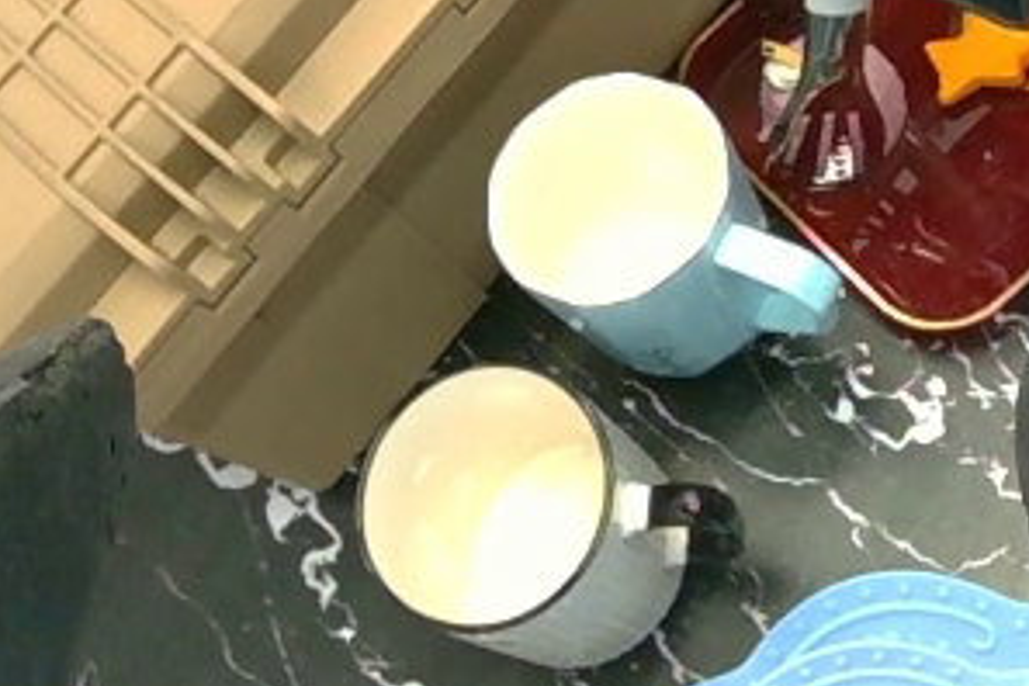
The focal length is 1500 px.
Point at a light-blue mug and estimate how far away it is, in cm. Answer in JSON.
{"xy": [625, 209], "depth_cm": 48.5}
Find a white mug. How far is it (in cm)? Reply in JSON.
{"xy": [524, 521], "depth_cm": 47.1}
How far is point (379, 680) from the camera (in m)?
0.56
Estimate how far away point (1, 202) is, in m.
0.43
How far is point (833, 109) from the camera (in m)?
0.55
